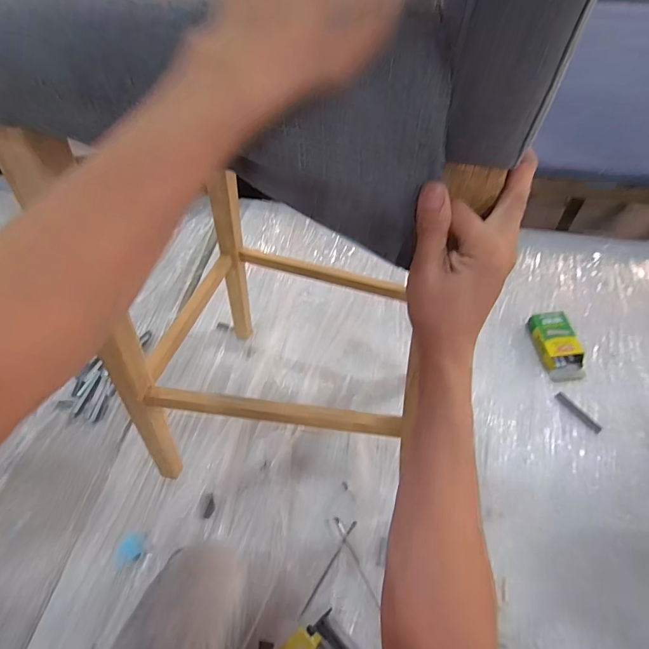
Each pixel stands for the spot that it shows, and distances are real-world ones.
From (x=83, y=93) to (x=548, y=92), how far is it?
30.5cm

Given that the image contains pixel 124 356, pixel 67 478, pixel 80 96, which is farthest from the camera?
pixel 67 478

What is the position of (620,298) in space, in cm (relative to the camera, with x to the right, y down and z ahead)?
(70.1, -6.3, 100.5)

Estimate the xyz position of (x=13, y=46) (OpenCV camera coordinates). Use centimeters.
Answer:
(-20.5, -18.3, 27.9)

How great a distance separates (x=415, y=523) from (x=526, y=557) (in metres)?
0.573

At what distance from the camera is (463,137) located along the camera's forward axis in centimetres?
29.7

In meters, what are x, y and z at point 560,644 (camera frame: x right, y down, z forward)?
(0.371, 0.503, 0.667)

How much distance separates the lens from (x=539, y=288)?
3.394 feet

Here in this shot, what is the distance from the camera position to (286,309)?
1031 mm

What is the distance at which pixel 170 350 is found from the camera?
26.07 inches

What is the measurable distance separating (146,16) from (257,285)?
2.719ft

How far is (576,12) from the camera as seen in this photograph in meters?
0.237

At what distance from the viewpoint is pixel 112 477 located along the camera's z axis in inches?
32.98

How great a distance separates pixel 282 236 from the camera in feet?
3.858

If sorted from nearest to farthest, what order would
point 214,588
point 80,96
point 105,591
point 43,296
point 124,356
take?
point 43,296
point 80,96
point 124,356
point 214,588
point 105,591

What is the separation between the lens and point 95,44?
27.2cm

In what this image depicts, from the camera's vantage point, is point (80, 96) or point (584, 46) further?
point (584, 46)

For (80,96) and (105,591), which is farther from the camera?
(105,591)

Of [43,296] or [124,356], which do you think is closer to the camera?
[43,296]

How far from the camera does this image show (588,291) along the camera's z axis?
1.011 m

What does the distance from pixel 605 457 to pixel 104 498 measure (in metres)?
0.964

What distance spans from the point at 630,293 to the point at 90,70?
115.1cm

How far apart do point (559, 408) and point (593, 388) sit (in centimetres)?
9.0
